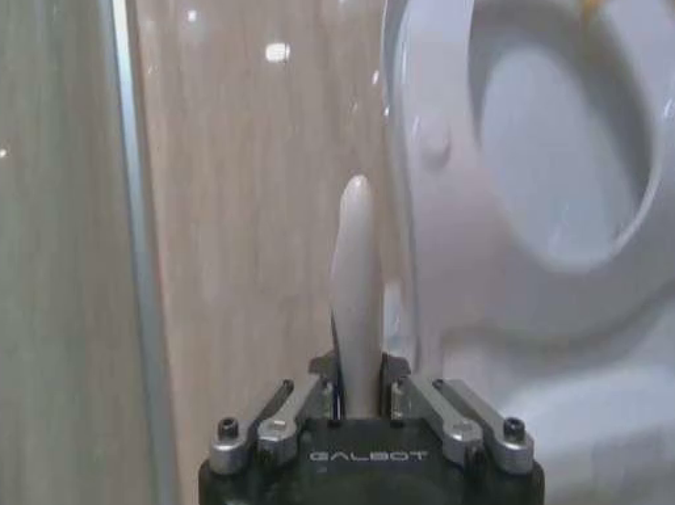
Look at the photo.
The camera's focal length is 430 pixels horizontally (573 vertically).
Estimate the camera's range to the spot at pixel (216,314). 29.4 inches
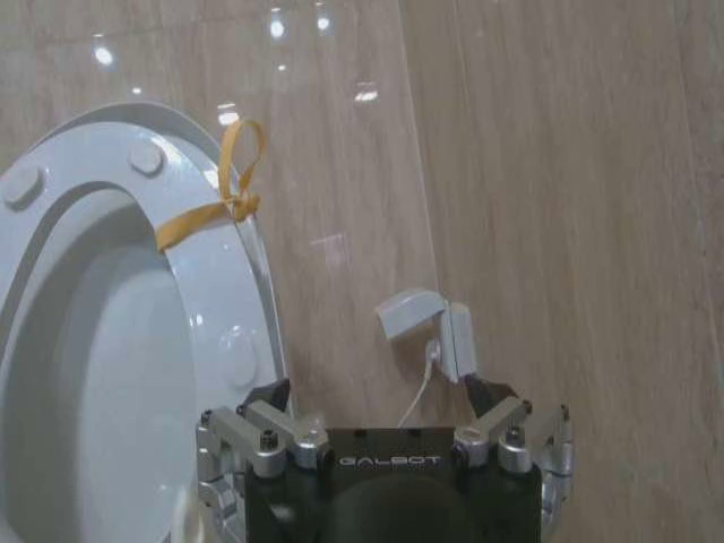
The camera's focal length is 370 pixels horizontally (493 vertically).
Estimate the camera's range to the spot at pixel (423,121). 28.9 inches
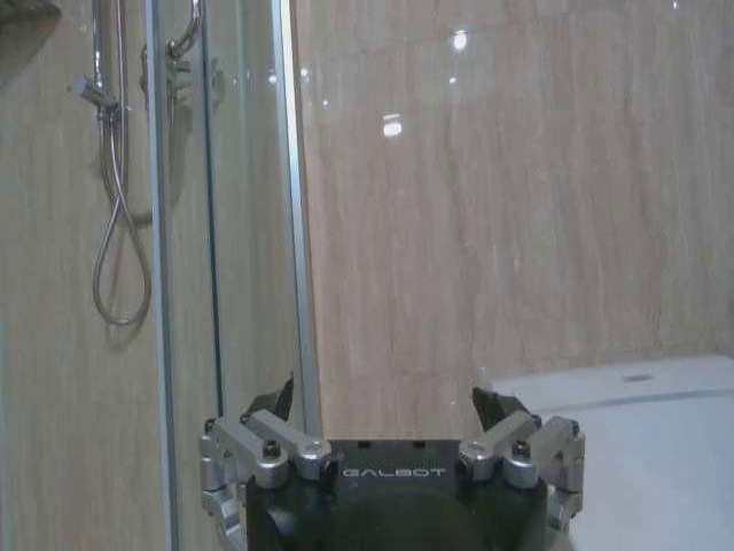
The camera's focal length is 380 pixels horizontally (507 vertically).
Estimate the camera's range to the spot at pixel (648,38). 32.6 inches
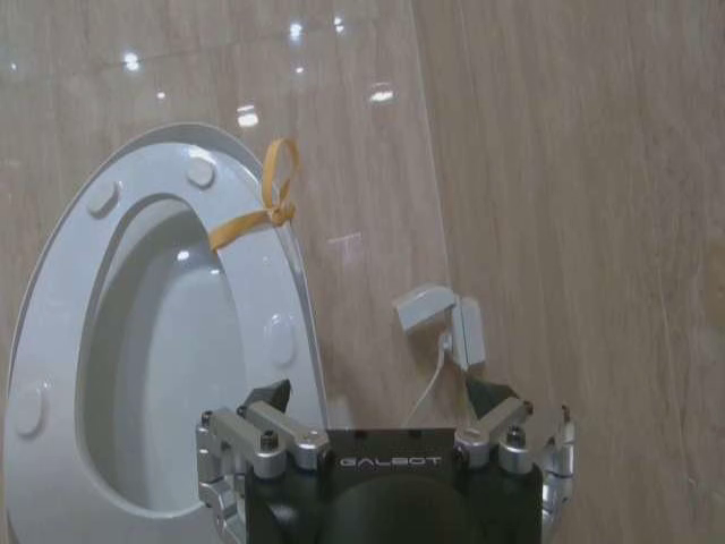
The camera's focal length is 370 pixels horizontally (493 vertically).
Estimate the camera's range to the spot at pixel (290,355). 16.0 inches
